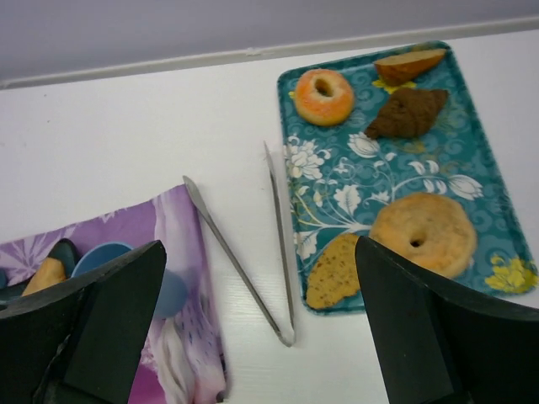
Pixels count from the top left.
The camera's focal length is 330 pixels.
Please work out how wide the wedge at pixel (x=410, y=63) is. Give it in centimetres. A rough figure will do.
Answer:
roughly 4 centimetres
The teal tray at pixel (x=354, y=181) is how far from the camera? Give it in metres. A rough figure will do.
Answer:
roughly 0.45 metres
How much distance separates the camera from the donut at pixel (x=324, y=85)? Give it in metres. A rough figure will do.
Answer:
roughly 0.48 metres
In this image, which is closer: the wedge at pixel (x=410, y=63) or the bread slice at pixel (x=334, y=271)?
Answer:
the bread slice
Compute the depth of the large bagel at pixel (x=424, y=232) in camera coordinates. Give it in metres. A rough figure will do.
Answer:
roughly 0.36 metres
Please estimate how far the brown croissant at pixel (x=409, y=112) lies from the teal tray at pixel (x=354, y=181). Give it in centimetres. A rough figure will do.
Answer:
roughly 11 centimetres
